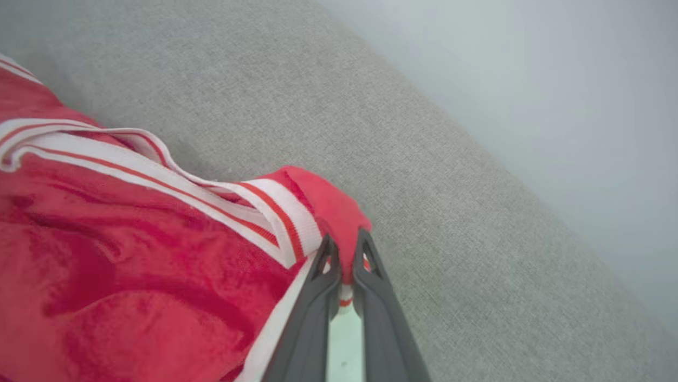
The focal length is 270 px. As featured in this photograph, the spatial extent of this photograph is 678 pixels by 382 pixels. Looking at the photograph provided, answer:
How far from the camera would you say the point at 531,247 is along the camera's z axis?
216mm

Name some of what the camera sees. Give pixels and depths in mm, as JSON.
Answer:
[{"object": "garment", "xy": [130, 252], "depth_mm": 146}]

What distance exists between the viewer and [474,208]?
0.223 metres

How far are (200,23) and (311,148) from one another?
6.93 inches

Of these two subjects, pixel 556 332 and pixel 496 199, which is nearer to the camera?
pixel 556 332

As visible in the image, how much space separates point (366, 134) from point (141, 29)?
0.229 meters

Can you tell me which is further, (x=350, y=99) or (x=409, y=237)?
(x=350, y=99)

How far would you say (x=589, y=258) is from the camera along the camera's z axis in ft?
0.735

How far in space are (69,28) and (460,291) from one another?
1.338ft

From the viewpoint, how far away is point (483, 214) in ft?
0.728

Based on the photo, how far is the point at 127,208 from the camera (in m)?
0.154

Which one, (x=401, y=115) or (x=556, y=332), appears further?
(x=401, y=115)

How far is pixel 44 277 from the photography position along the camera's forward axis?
0.125 metres

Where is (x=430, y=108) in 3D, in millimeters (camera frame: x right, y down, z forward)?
(91, -82, 271)

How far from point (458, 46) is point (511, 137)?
142 mm

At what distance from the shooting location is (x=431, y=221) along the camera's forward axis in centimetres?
20.7

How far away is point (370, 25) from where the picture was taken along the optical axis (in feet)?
1.431

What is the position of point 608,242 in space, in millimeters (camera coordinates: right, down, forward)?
(345, 64, 321)
